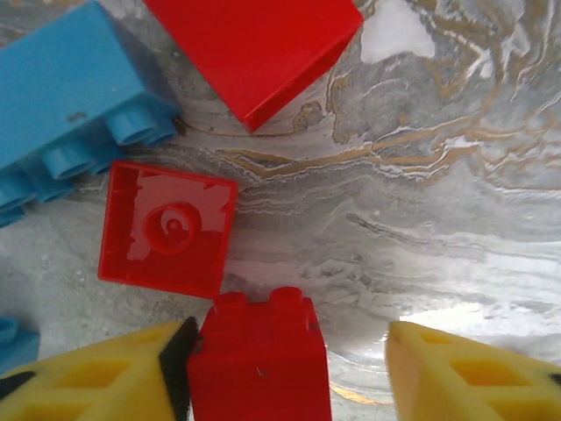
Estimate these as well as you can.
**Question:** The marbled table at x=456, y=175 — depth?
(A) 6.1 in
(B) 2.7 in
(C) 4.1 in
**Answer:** (C)

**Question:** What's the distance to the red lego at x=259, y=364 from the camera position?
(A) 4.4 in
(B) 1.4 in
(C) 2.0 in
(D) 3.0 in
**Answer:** (D)

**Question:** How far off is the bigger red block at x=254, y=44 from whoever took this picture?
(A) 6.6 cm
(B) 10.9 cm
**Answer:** (A)

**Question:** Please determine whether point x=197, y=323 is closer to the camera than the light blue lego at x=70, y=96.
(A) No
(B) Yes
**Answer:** (A)

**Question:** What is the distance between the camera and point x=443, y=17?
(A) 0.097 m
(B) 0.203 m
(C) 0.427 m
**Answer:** (A)

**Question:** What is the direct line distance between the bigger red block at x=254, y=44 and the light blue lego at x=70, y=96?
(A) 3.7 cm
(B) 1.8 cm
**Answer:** (A)

